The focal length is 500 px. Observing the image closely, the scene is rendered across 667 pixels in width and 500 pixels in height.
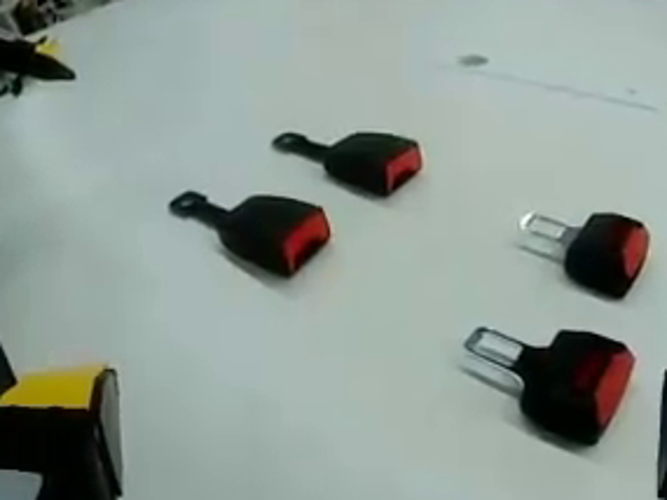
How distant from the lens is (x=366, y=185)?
394 millimetres

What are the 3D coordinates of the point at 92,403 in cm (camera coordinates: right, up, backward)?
(-4.7, -3.2, -8.7)

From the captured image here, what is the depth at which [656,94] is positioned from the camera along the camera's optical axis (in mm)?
470

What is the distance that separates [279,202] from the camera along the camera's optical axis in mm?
360

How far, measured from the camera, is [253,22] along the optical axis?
933 millimetres

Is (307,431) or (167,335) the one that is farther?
(167,335)

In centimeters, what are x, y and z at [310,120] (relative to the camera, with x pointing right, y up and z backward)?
(-2.6, 14.1, -52.8)

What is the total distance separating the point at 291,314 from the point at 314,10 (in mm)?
826

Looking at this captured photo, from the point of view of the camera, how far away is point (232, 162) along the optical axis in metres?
0.478

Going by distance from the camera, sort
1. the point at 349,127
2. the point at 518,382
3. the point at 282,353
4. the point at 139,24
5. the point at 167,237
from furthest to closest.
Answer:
the point at 139,24
the point at 349,127
the point at 167,237
the point at 282,353
the point at 518,382

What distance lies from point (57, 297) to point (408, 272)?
268 mm

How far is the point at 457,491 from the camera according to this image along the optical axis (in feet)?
0.664

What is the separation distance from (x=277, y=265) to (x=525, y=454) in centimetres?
19.7

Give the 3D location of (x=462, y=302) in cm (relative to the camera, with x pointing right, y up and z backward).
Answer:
(7.7, -3.3, -29.4)

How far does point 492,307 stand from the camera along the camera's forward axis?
0.938ft

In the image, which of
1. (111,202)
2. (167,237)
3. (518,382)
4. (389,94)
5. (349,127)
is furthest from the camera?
(389,94)

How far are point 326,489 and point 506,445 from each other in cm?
8.6

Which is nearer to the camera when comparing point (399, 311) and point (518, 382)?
point (518, 382)

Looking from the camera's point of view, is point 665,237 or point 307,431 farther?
point 665,237

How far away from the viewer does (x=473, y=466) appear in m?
0.210

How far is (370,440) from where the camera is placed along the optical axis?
23.2 cm

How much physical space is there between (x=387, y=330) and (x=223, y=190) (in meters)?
0.222

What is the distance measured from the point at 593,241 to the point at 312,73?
1.572ft
